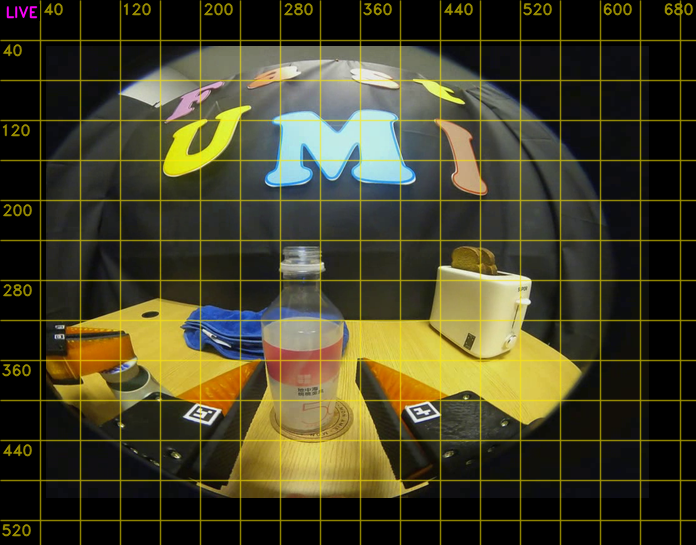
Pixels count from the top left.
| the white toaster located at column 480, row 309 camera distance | 0.28 m |
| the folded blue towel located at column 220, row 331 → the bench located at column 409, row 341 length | 0.35 m |
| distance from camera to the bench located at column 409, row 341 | 0.37 m |
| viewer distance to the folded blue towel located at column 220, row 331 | 0.28 m |
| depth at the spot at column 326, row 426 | 0.14 m |
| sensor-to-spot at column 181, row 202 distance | 0.41 m |
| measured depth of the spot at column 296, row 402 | 0.12 m |
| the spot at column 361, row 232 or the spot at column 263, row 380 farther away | the spot at column 361, row 232 |
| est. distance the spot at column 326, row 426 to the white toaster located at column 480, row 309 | 0.29 m |
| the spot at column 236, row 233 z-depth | 0.44 m |
